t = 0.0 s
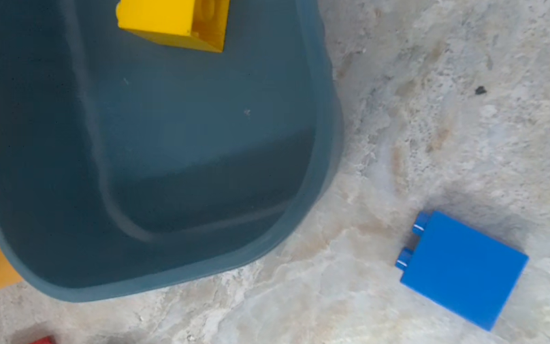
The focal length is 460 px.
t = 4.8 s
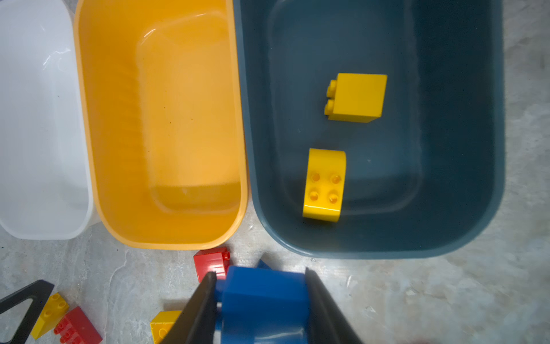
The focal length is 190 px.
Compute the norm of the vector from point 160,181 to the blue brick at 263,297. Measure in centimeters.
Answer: 21.8 cm
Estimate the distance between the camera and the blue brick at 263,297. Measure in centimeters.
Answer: 7.8 cm
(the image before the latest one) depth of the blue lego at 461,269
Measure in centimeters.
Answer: 17.7 cm
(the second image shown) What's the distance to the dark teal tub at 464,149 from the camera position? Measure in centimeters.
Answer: 13.9 cm
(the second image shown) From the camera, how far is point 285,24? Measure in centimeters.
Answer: 20.0 cm
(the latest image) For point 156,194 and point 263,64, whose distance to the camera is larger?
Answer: Point 156,194
